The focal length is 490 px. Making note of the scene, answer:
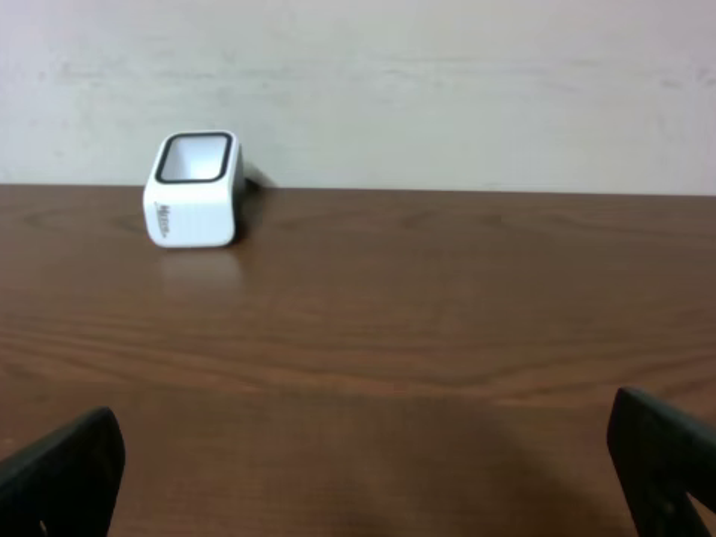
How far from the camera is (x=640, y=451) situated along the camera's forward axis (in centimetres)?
8.6

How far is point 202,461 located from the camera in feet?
0.92

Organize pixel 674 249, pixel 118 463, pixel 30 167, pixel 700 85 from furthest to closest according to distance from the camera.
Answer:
pixel 30 167 > pixel 700 85 > pixel 674 249 > pixel 118 463

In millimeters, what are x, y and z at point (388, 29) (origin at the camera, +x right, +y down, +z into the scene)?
(32, -255, 513)

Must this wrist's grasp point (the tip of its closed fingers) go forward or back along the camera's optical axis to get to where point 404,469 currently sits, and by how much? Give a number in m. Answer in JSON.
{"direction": "forward", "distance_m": 0.178}

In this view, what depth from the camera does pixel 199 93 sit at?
568mm

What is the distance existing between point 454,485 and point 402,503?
0.101 ft

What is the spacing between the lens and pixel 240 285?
43.3cm

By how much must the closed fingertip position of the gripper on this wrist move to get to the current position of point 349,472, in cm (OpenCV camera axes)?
(-0.4, 8.0, 17.7)

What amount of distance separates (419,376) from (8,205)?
22.20 inches

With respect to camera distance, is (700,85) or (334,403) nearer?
(334,403)

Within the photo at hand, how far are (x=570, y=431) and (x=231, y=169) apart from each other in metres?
0.38

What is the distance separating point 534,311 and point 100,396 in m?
0.33

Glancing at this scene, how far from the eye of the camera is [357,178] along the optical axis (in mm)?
606

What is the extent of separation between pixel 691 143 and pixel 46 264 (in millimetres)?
702

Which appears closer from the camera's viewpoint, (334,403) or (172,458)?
(172,458)

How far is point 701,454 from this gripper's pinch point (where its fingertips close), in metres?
0.06

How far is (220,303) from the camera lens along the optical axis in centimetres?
41.1

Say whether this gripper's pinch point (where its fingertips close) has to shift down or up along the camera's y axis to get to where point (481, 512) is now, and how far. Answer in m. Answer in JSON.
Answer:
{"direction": "down", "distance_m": 0.092}

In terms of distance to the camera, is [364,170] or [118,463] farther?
[364,170]

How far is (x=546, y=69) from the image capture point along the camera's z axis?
1.704ft

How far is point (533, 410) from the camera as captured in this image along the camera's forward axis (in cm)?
30.8

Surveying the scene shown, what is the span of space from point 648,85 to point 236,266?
0.47 metres

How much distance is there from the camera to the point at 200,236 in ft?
1.58

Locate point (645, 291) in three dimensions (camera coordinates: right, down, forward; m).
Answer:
(0.247, 0.020, 0.416)

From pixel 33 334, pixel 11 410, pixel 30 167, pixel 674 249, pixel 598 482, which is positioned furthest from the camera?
pixel 30 167

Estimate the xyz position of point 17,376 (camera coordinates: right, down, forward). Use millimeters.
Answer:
(-243, 77, 339)
